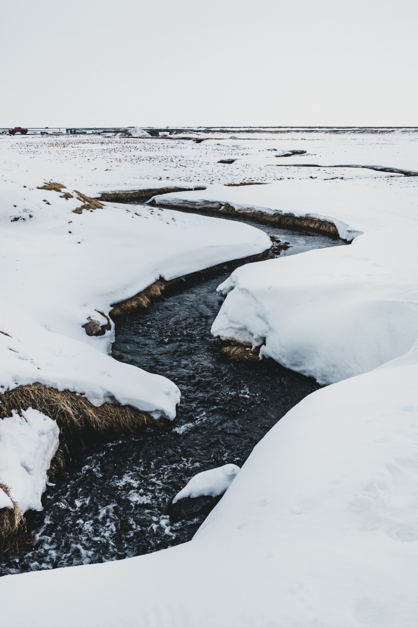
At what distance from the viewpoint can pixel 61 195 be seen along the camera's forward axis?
16.7 meters

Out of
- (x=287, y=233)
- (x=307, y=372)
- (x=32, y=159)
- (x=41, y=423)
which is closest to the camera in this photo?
(x=41, y=423)

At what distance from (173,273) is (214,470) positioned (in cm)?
908

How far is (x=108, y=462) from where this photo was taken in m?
6.33

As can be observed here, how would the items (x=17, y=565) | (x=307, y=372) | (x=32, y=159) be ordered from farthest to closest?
(x=32, y=159) → (x=307, y=372) → (x=17, y=565)

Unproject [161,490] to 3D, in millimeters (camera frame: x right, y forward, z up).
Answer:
(-708, 5809, -2656)

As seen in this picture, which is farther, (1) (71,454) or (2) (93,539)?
(1) (71,454)

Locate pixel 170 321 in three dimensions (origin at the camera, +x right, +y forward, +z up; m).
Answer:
(-1.12, 11.20, -0.22)

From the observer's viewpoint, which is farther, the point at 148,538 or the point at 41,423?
the point at 41,423

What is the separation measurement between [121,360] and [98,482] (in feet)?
11.7

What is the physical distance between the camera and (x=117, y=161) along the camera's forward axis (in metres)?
38.8

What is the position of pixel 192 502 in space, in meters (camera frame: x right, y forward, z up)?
(-0.24, 5.39, -2.64)

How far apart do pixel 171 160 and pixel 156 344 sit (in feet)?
116

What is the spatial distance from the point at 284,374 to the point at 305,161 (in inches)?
1587

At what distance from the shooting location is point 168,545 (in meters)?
4.96

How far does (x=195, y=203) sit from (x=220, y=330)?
15.3 metres

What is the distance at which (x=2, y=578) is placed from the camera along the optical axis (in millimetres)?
3814

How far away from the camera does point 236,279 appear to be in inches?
468

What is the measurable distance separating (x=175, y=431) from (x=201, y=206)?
18795 millimetres

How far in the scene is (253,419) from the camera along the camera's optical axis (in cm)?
737

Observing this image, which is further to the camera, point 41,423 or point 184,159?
point 184,159

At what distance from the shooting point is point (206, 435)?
6953mm

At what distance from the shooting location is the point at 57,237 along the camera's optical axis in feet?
46.8
